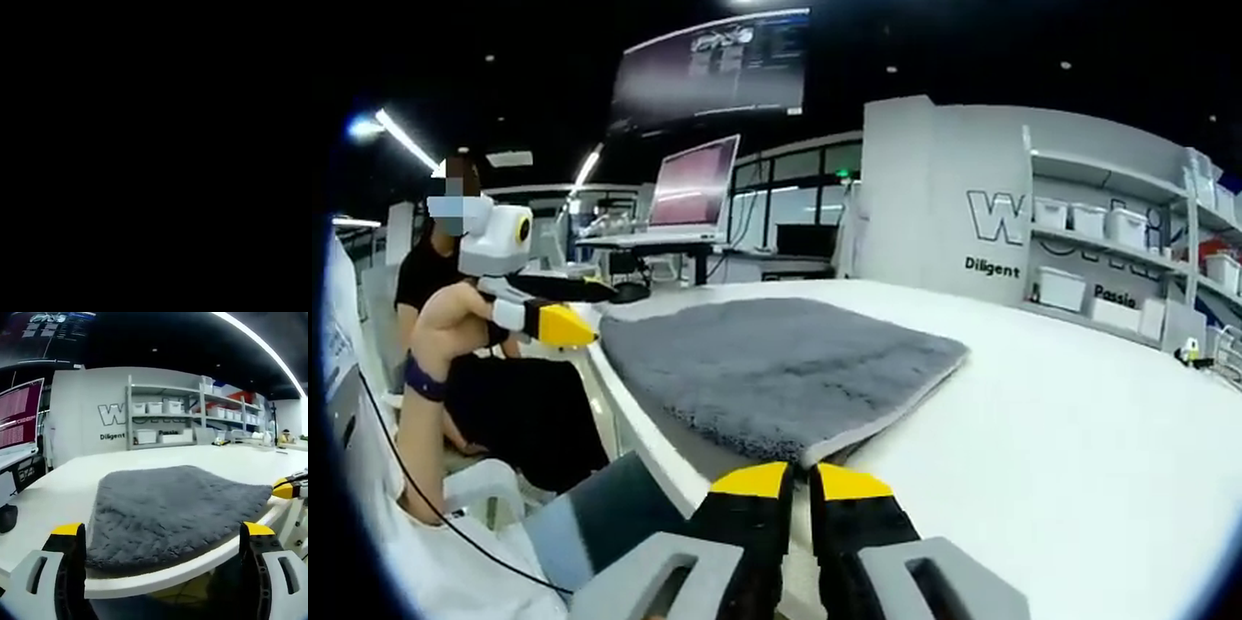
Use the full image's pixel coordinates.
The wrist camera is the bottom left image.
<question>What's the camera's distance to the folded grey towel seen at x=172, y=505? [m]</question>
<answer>0.220 m</answer>
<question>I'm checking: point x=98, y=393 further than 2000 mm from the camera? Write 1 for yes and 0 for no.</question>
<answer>1</answer>
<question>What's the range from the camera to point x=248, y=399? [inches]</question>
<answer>149.8 in</answer>
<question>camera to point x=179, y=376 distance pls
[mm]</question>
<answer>2928 mm</answer>
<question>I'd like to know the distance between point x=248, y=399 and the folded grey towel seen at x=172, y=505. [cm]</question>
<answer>567.9 cm</answer>
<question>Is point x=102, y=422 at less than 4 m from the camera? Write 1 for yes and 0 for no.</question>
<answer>1</answer>
